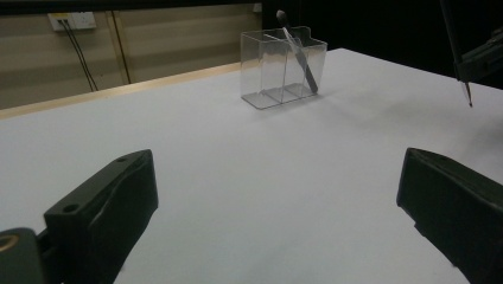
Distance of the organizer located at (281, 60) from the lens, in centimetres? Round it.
36 centimetres
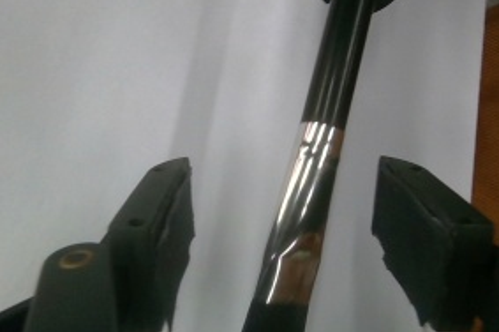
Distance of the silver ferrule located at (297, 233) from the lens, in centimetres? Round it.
10 centimetres
